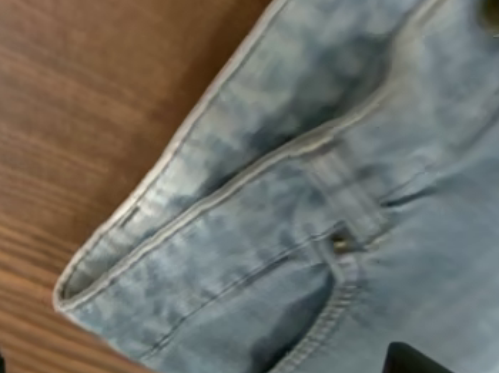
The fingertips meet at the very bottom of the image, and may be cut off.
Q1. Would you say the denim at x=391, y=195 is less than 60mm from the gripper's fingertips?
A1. Nope.

